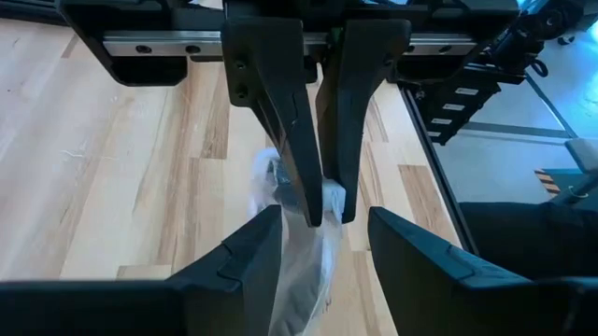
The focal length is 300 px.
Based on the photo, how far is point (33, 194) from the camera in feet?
0.943

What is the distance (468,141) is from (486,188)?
33.5cm

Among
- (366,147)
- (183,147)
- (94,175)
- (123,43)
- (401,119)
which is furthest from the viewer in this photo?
(401,119)

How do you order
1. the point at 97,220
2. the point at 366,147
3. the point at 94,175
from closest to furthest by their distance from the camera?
the point at 97,220, the point at 94,175, the point at 366,147

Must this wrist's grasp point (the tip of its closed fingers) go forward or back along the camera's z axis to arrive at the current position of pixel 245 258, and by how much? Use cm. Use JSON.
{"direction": "back", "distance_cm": 4.3}

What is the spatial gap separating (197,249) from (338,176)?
0.218 m

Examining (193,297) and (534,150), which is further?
(534,150)

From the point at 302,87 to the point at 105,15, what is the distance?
75 mm

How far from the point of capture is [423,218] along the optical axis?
367 mm

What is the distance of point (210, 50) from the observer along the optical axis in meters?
0.131

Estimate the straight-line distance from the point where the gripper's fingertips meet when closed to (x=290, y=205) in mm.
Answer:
29

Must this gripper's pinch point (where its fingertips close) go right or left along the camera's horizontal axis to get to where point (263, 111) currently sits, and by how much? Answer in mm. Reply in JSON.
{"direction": "left", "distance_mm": 28}

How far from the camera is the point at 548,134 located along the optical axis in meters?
2.048

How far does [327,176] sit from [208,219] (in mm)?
219

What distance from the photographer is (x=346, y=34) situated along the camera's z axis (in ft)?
0.375

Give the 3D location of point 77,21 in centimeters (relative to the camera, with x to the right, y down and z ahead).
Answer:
(-7.9, -5.3, 10.6)

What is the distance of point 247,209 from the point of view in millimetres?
326

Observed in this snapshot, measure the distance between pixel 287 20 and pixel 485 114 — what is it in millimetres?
2308

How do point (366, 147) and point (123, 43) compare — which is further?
point (366, 147)

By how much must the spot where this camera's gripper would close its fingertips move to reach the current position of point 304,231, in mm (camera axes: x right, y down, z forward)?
(-9, 6, 18)

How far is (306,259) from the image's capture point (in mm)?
125

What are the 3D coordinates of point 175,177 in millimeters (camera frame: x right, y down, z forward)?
(-137, 8, 329)

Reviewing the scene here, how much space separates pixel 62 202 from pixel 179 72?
0.230 metres

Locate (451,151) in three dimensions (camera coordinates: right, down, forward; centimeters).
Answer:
(86.6, -10.8, 173.2)

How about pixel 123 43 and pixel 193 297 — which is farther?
pixel 123 43

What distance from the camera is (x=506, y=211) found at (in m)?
0.647

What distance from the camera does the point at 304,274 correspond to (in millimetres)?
124
